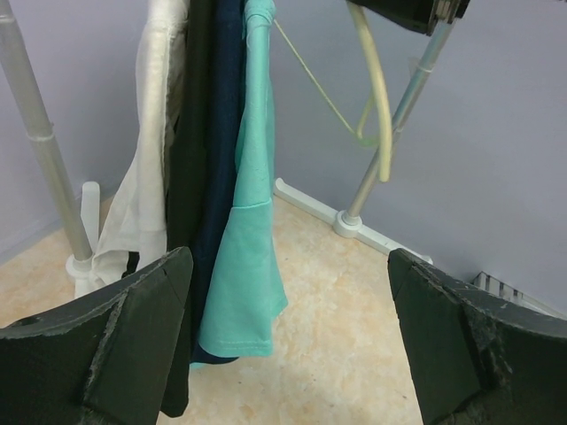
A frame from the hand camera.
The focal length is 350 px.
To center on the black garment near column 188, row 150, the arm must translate left.
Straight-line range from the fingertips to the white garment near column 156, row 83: 15 cm.
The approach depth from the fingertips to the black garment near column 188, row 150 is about 8 cm.
